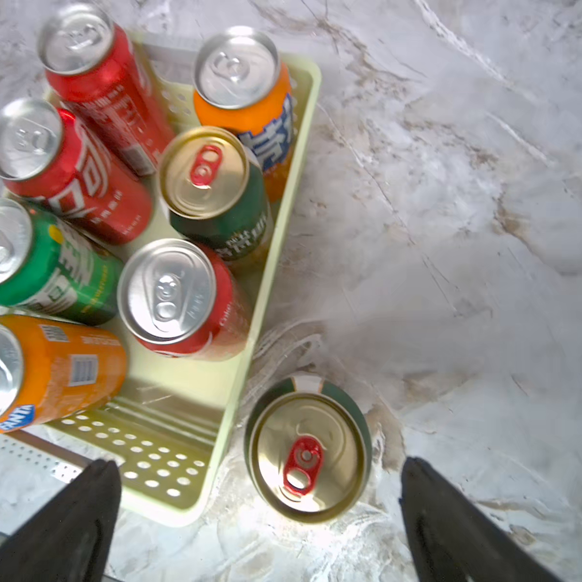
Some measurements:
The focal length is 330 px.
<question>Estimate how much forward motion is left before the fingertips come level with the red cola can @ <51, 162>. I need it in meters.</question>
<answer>0.152 meters more.</answer>
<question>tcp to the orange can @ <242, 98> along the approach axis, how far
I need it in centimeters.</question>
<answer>16.0 centimeters forward.</answer>
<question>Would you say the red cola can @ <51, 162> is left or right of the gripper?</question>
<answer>Should be left.</answer>
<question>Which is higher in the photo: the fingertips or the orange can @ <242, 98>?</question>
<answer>The orange can @ <242, 98> is higher in the photo.</answer>
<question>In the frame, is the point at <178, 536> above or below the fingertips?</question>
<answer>The point at <178, 536> appears below the fingertips in the frame.</answer>
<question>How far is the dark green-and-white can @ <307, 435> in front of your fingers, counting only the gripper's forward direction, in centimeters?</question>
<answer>5.1 centimeters in the pointing direction.</answer>
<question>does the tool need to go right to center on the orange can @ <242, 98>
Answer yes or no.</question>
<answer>no</answer>
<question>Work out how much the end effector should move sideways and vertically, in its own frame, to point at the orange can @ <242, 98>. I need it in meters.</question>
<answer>It's 0.012 meters left and 0.096 meters up.</answer>
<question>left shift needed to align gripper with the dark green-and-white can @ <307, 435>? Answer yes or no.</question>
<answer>no</answer>
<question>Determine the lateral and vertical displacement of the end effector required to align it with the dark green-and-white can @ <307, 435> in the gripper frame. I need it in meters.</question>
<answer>You'd move 0.022 meters right and 0.043 meters down.</answer>
